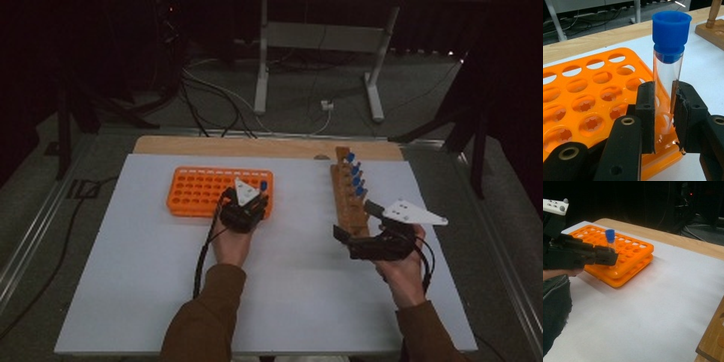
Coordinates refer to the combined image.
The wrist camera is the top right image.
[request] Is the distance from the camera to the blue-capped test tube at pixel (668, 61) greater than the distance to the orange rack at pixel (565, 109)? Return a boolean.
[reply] false
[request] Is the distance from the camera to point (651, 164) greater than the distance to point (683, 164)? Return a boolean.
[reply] false
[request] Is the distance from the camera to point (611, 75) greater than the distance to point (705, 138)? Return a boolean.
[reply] true
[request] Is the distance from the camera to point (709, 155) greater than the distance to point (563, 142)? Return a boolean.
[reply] false
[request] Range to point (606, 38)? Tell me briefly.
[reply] Point (606, 38) is at a depth of 34.1cm.
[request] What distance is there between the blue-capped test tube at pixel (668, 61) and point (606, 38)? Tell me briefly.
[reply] Point (606, 38) lies at a distance from the blue-capped test tube at pixel (668, 61) of about 30.1cm.
